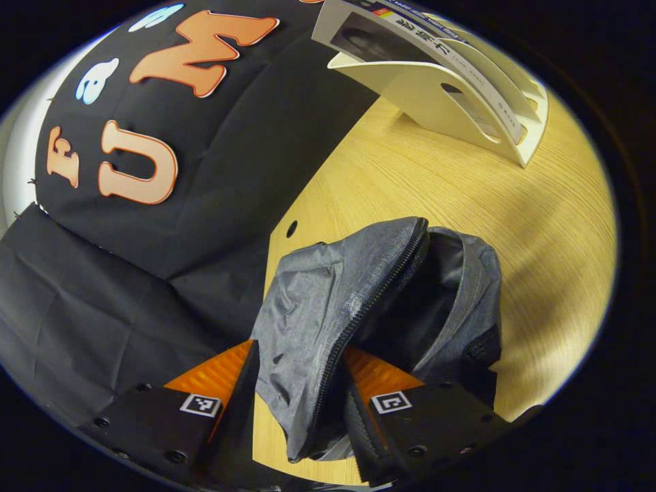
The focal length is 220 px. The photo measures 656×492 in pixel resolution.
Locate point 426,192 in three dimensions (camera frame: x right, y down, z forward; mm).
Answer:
(131, -78, 259)

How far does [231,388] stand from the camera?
0.070 meters

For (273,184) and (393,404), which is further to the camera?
(273,184)

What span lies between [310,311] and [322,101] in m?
0.589

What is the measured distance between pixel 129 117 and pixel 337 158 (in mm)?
646

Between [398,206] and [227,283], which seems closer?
[398,206]

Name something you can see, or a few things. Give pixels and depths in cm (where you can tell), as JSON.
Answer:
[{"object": "white bookshelf", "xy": [454, 102]}, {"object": "grey schoolbag", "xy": [323, 301]}, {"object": "wooden table", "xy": [467, 199], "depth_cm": 20.2}]

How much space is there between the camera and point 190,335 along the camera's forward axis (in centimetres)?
69.1

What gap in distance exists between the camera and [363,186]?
39.3 cm

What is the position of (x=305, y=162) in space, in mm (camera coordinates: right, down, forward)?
(-58, -288, 615)

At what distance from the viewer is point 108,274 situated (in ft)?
1.999

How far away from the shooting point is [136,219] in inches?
23.35

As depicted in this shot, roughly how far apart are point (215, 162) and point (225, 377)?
2.099 feet

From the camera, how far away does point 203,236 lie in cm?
72.5

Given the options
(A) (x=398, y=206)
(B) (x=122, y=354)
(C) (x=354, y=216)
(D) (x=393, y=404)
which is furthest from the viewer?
(B) (x=122, y=354)

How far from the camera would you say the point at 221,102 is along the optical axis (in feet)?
1.332

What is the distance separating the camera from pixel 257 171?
59.6cm

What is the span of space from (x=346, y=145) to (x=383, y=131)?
155mm
